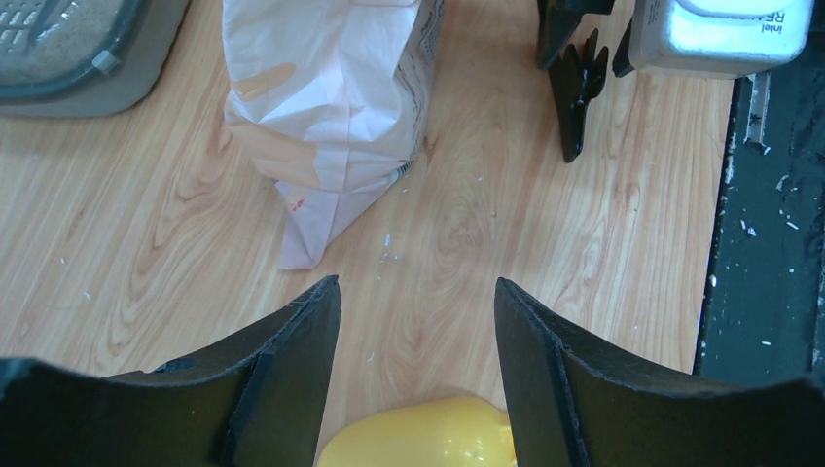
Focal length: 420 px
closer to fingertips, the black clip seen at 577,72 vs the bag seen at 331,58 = bag
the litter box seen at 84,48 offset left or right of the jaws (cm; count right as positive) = -21.2
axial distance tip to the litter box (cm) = 17.8
